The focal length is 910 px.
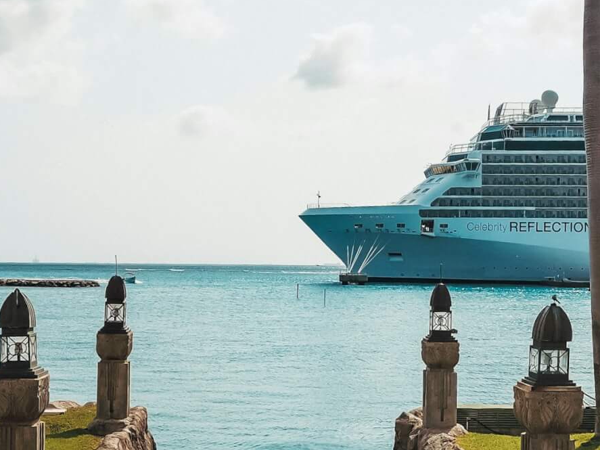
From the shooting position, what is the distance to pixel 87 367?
30824mm

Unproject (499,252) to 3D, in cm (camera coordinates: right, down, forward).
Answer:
(1612, 228, 7449)

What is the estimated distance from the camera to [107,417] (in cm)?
1241

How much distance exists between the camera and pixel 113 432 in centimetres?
1212

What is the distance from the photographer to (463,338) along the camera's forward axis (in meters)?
41.3

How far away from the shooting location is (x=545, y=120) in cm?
7459

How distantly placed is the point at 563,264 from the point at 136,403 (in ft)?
196

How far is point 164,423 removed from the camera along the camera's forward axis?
1891 cm

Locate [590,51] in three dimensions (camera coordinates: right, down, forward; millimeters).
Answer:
(3919, -2340, 12634)

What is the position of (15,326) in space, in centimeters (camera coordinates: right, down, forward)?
(-235, 84, 737)

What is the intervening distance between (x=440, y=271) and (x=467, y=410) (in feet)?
215

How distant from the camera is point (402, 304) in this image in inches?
2715

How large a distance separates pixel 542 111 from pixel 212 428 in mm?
63370

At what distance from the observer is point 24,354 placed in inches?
295

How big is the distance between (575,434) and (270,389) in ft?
43.9

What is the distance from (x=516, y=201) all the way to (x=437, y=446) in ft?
211

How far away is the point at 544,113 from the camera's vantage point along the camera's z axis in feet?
249

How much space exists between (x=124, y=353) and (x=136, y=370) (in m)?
17.9
